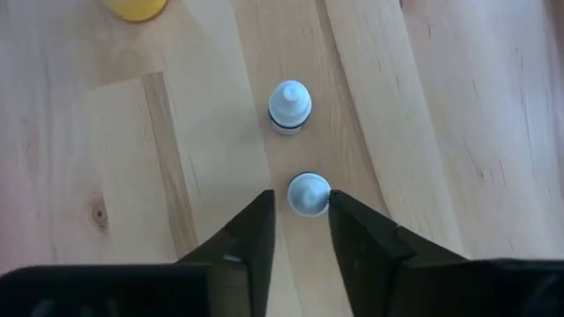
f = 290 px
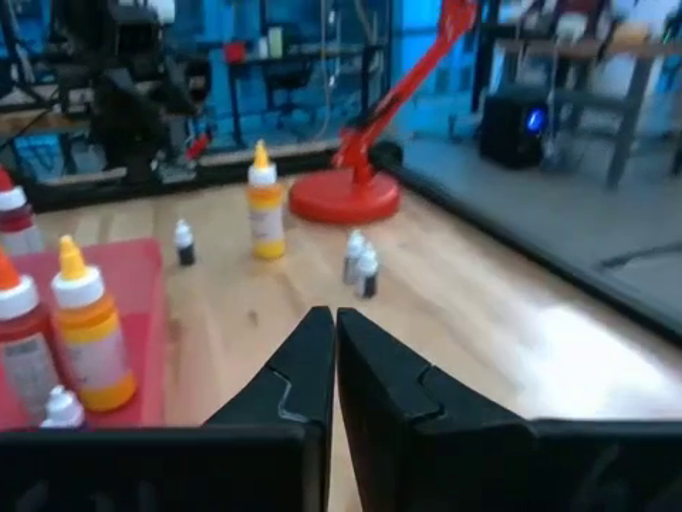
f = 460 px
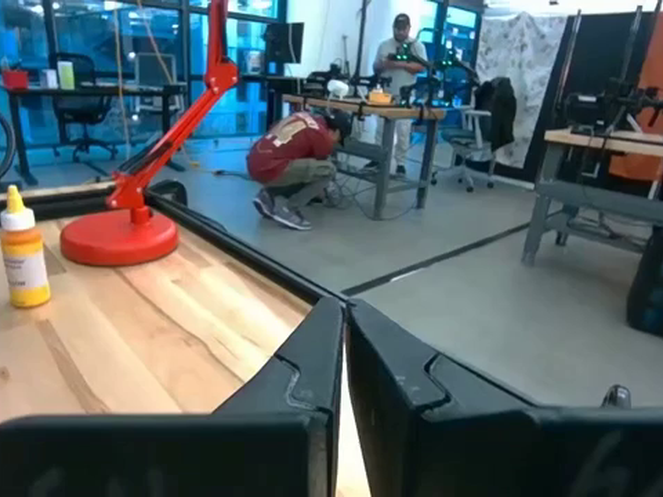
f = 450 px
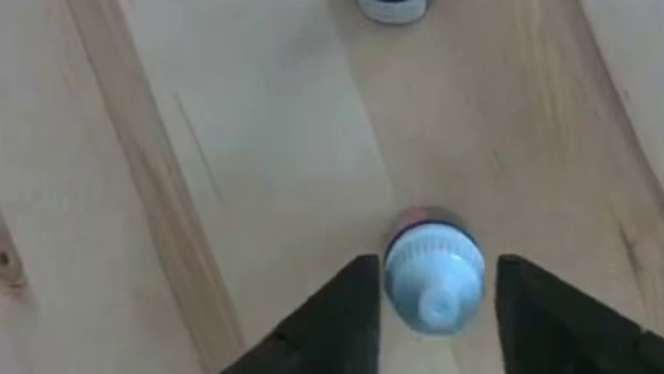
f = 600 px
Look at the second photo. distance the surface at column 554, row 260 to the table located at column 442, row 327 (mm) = 152
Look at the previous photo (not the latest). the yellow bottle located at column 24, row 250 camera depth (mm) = 413
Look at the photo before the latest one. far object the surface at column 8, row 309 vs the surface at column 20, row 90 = surface at column 20, row 90
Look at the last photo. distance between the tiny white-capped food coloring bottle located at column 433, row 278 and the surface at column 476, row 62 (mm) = 58
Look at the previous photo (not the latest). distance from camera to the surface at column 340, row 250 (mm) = 2525
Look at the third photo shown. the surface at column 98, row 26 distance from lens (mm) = 3420
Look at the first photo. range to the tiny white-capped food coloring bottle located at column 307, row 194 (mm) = 120
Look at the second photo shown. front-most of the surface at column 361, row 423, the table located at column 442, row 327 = surface at column 361, row 423
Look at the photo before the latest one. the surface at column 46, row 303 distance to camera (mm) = 442
